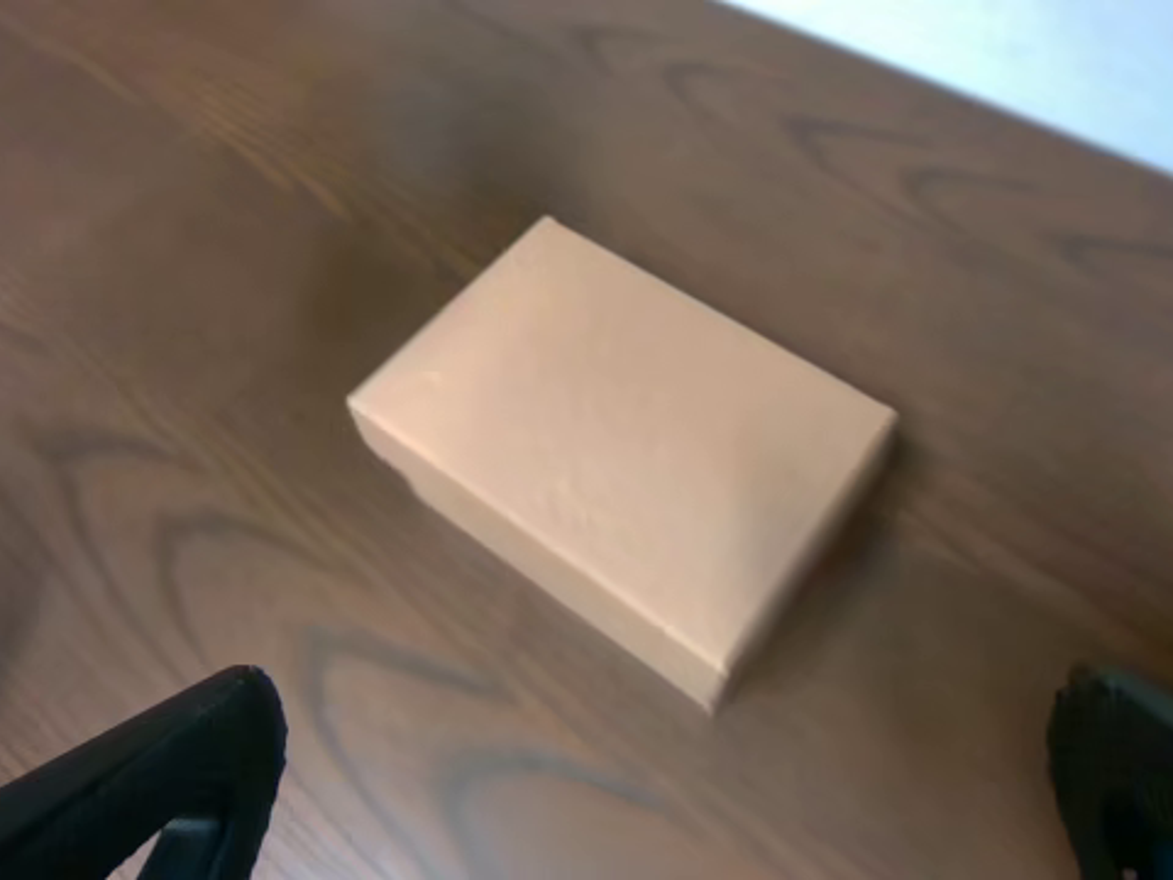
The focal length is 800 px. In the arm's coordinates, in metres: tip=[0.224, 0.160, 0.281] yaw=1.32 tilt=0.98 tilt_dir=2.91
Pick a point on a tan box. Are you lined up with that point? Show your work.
Tan box: pixel (641, 451)
Going straight down, the gripper lands at: (671, 872)
Offset right in the image ≈ -0.012 m
Offset up in the image ≈ 0.148 m
Image right, in the arm's axes = (cos(yaw), sin(yaw)) = (cos(1.32), sin(1.32)) = (0.248, 0.969)
Image up, in the arm's axes = (-sin(yaw), cos(yaw)) = (-0.969, 0.248)
Move = offset right × image right + offset up × image up = -0.012 × (0.248, 0.969) + 0.148 × (-0.969, 0.248) = (-0.146, 0.025) m
New position = tip + move = (0.224, 0.160) + (-0.146, 0.025) = (0.078, 0.185) m
Distance to move = √((-0.146)² + 0.025²) = 0.148 m
Lined up (within 0.02 m)? 0.148 ≥ 0.02, so no
